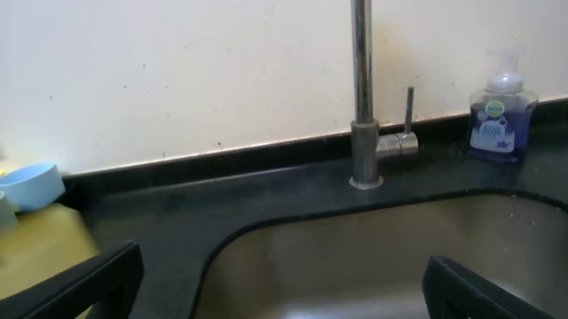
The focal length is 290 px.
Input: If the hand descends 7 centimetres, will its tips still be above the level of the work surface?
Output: Yep.
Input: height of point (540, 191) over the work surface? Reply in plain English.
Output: Relative to the work surface, the height of point (540, 191) is 0.0 centimetres.
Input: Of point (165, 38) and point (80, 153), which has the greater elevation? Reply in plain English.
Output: The one that's higher is point (165, 38).
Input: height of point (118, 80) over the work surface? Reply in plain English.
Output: Relative to the work surface, the height of point (118, 80) is 18.9 centimetres.
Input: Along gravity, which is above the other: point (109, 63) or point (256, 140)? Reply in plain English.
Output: Of point (109, 63) and point (256, 140), point (109, 63) is higher.
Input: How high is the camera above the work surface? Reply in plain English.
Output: The lens's height over the work surface is 24.4 centimetres.
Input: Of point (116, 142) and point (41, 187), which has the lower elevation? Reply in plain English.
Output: The one that's lower is point (41, 187).
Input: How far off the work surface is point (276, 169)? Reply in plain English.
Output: Point (276, 169) is 0.0 centimetres above the work surface.
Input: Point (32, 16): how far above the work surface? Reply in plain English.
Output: Relative to the work surface, the height of point (32, 16) is 29.2 centimetres.
